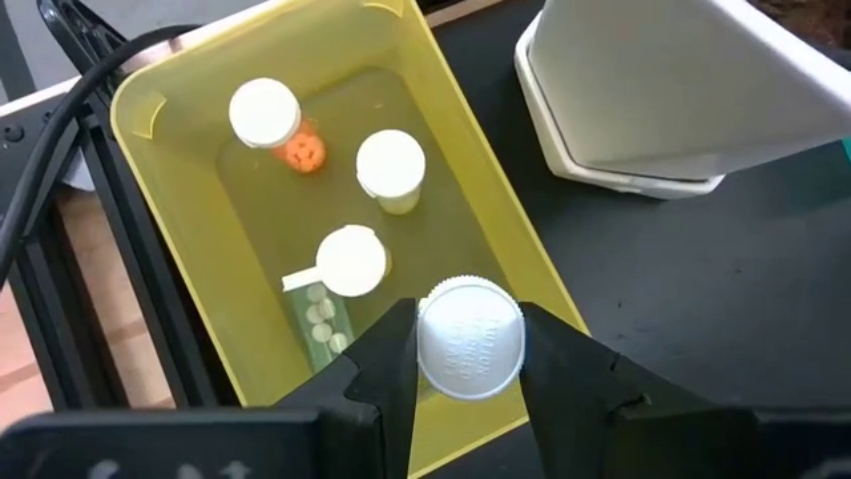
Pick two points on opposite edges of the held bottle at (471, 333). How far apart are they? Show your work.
Actual size ≈ 2.6 cm
Edge pixels: (471, 276), (471, 399)
Size in pixels = 399 − 276 = 123 px
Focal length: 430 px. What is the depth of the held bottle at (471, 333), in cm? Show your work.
Distance from the camera = focal length × actual size / size in pixels = 430 × 2.6 / 123 = 9.1 cm
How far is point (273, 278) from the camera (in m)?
0.243
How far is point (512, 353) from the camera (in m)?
0.091
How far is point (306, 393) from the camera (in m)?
0.062
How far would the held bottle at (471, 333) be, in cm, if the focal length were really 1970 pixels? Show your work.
Distance from the camera = focal length × actual size / size in pixels = 1970 × 2.6 / 123 = 41.6 cm
